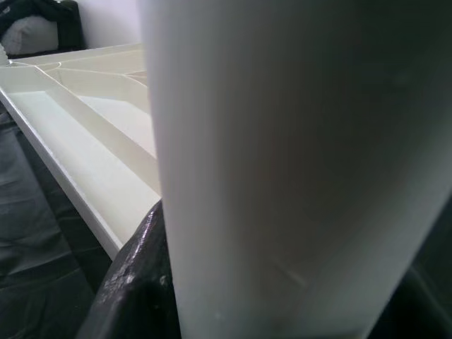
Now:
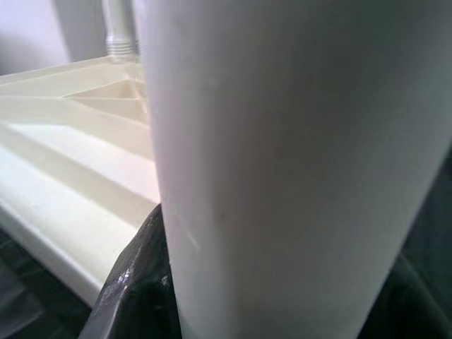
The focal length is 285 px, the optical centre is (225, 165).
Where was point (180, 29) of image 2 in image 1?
out of view
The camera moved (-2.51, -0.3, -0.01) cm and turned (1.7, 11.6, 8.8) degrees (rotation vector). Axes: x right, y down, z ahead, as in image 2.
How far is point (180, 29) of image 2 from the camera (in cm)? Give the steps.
In image 1: out of view, so can't triangulate
Depth by eye ≈ 4.5 cm
